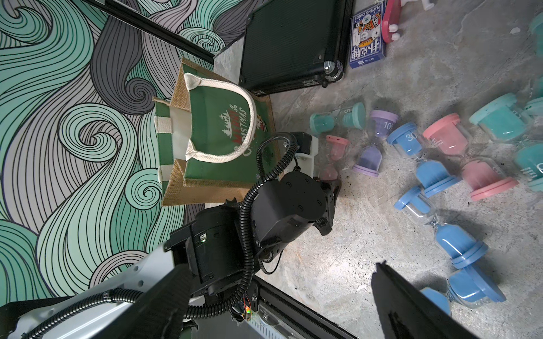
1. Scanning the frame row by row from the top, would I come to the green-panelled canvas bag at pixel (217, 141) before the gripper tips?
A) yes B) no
A
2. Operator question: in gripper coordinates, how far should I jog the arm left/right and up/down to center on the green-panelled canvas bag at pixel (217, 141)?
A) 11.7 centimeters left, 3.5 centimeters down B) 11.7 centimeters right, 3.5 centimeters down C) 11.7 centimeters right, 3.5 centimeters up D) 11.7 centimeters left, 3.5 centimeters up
A
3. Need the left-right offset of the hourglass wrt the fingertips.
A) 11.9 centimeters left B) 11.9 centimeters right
B
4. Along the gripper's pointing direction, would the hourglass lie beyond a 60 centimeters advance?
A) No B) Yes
A
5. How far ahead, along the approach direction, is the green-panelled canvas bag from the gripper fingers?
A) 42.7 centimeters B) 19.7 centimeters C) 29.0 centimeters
C
